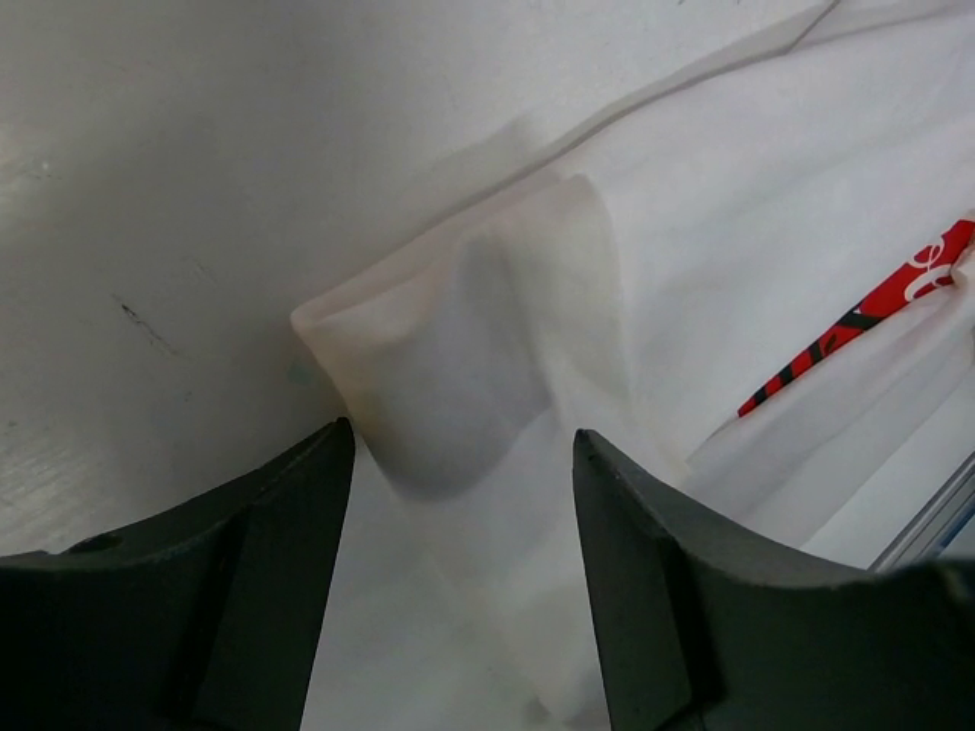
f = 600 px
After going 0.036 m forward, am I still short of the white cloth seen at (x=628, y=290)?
yep

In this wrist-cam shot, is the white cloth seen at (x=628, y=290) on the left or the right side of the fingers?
right

